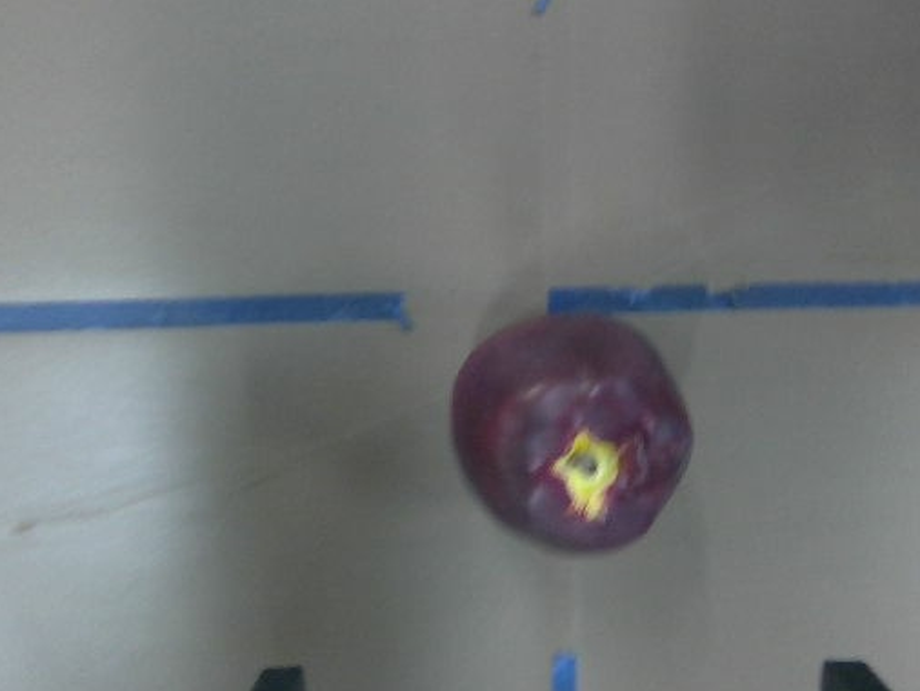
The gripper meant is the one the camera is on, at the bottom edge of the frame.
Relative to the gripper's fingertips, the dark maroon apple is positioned 12 mm to the right, 33 mm up and 106 mm forward.
